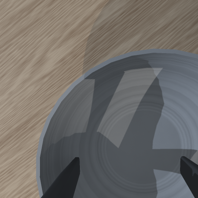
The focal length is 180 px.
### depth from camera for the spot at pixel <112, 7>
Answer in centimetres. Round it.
18 cm.

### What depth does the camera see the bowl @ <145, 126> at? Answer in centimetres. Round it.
19 cm.

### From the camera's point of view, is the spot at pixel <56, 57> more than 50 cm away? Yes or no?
No.

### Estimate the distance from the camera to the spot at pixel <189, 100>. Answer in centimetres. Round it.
17 cm.

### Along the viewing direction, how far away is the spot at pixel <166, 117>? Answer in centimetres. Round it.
19 cm.

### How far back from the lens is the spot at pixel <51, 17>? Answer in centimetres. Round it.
19 cm.

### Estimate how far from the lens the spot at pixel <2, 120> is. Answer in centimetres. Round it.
20 cm.

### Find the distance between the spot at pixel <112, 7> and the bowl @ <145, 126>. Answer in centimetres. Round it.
13 cm.

